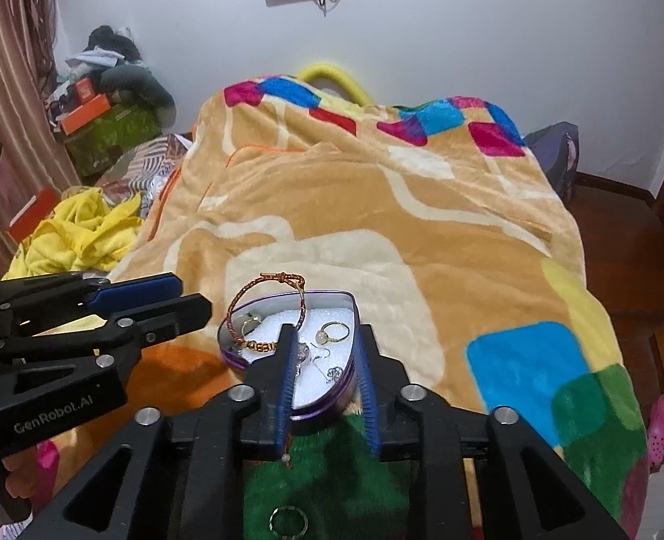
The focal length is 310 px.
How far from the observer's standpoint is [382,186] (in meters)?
0.324

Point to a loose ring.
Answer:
[288, 522]

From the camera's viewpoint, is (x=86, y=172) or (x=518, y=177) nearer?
(x=518, y=177)

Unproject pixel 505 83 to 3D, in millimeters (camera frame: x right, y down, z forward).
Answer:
(801, -832, 1042)

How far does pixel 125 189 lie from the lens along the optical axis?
0.858 m

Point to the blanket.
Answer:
[430, 238]

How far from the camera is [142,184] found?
33.19 inches

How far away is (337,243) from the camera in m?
0.290

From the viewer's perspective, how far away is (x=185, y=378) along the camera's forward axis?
19.9 cm

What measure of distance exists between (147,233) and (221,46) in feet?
4.040

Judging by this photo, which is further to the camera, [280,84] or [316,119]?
[280,84]

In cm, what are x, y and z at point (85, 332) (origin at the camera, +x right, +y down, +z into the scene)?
(-9.6, 2.6, 9.0)

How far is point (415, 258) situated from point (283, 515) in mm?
228

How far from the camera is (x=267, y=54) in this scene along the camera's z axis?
1.169 metres

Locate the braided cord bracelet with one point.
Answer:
(277,308)

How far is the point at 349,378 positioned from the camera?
0.574ft

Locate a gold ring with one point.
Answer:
(333, 332)

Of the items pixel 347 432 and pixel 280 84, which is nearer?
pixel 347 432

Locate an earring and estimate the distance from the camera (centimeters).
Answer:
[326, 356], 19.7 centimeters

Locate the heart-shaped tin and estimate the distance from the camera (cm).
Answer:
(331,400), 16.3 cm

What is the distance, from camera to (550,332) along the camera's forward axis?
19.6 cm

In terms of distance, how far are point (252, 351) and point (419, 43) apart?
1383 millimetres

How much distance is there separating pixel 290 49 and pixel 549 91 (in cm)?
124.8
